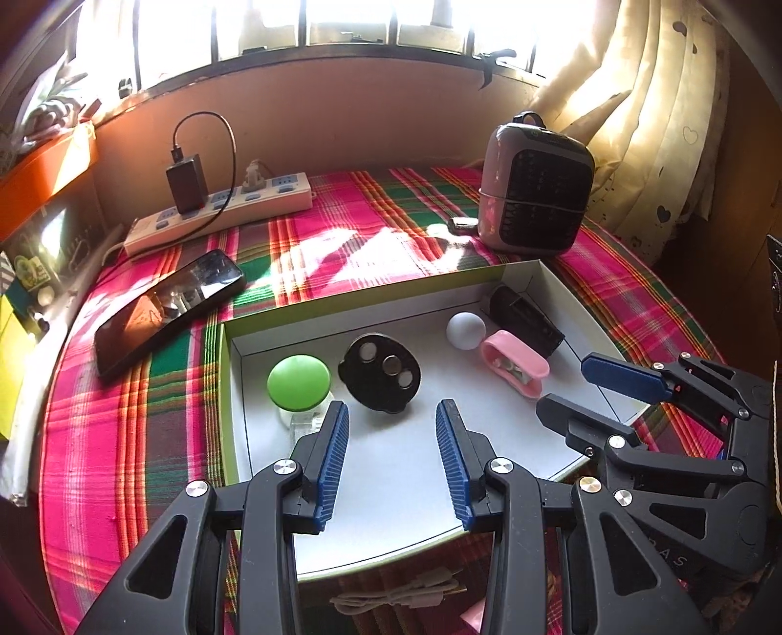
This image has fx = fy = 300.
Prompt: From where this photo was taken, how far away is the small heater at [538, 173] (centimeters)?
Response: 21.5 centimeters or so.

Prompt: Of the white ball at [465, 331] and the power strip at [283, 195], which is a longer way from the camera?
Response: Probably the power strip.

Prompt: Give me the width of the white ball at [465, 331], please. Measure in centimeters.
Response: 2.6 centimeters, roughly.

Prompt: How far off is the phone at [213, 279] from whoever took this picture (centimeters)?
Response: 22.4 centimeters or so.

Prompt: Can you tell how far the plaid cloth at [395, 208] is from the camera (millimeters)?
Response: Its depth is about 340 millimeters.

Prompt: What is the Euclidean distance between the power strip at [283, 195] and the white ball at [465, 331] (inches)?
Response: About 10.3 inches.

